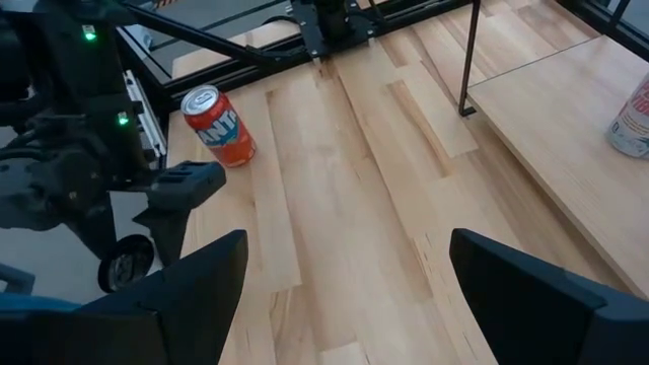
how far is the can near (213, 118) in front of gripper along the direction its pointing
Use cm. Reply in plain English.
Only counting the approach direction, the can near (213, 118) is forward of the fingertip plane by 34.4 cm.

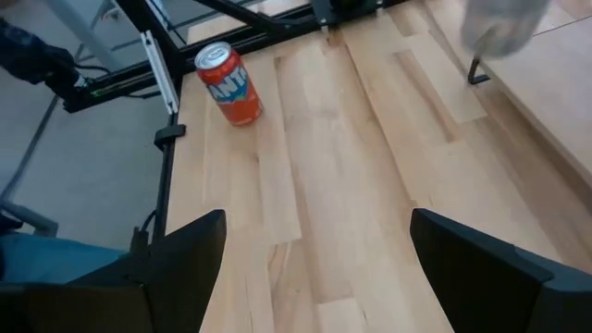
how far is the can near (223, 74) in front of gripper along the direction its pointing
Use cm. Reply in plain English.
Only counting the approach direction, the can near (223, 74) is forward of the fingertip plane by 33.5 cm.

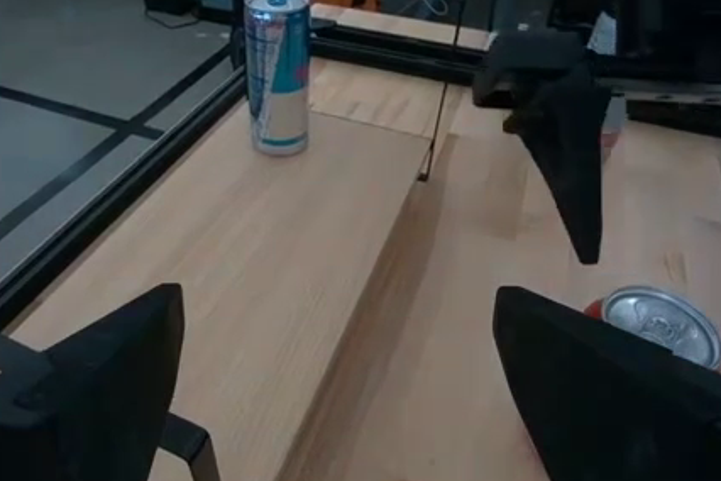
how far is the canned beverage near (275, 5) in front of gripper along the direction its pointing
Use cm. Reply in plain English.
Only counting the approach direction, the canned beverage near (275, 5) is forward of the fingertip plane by 36.8 cm.

